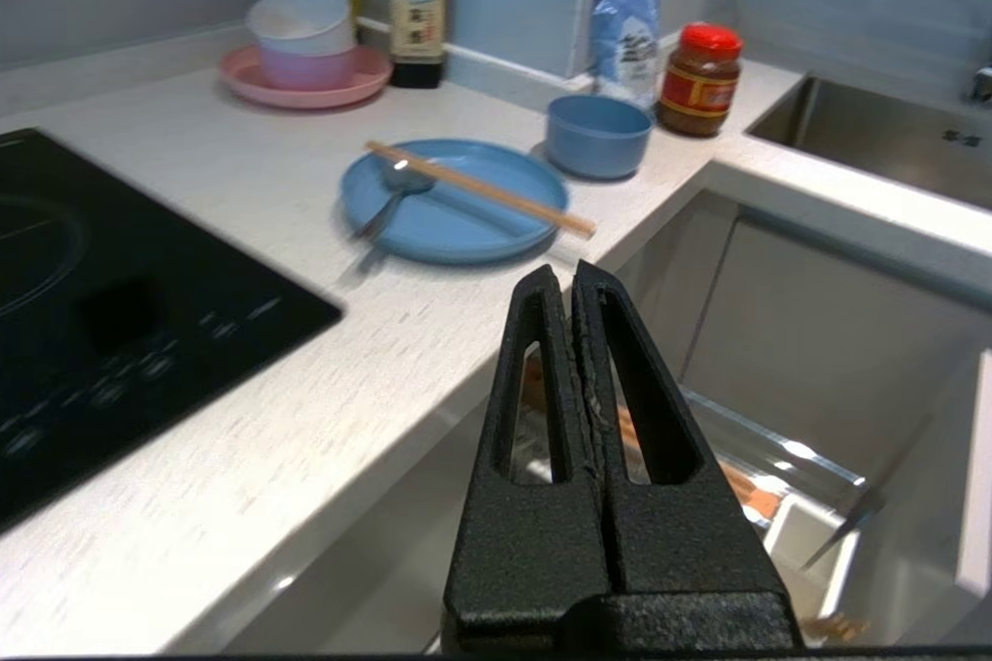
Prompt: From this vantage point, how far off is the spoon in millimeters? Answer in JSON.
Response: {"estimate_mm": 600}

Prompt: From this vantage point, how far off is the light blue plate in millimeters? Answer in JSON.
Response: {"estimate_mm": 573}

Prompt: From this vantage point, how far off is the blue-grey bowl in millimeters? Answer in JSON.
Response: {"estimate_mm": 638}

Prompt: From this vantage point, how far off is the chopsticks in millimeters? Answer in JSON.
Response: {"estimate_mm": 569}

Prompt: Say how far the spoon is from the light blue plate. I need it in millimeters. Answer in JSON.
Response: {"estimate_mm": 78}

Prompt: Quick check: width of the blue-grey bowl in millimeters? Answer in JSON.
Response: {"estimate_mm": 104}

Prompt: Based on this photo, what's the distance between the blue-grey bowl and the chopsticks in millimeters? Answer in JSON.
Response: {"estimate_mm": 146}

